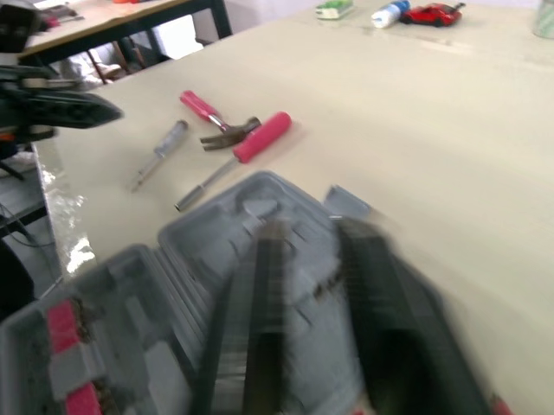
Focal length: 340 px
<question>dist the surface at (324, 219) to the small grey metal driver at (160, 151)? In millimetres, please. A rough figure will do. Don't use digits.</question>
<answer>two hundred forty-four millimetres</answer>
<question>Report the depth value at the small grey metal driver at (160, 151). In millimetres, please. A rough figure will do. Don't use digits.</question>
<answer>four hundred eighteen millimetres</answer>
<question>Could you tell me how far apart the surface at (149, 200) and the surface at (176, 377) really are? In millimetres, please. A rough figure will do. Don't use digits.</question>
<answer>two hundred nine millimetres</answer>
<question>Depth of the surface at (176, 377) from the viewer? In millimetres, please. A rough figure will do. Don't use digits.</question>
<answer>two hundred two millimetres</answer>
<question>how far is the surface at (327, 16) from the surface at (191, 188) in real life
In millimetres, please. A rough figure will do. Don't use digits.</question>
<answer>five hundred sixty-seven millimetres</answer>
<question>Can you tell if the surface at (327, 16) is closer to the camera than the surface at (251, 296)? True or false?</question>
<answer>false</answer>
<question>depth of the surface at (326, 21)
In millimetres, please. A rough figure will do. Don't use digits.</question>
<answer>seven hundred fifty-two millimetres</answer>
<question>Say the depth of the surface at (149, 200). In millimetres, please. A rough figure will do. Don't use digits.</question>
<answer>three hundred sixty-two millimetres</answer>
